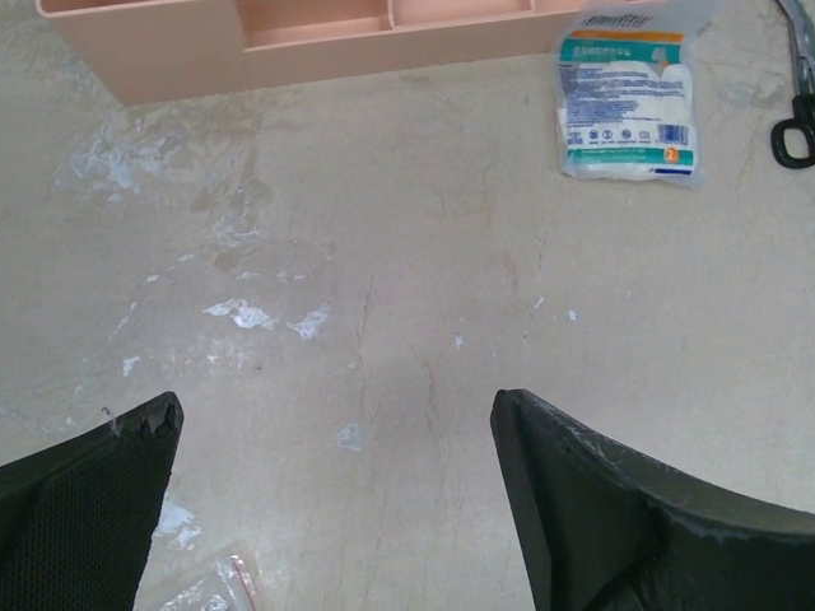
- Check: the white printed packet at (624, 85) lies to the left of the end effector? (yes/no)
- no
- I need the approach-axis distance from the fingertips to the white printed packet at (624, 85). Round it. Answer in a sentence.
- It's 24 centimetres.
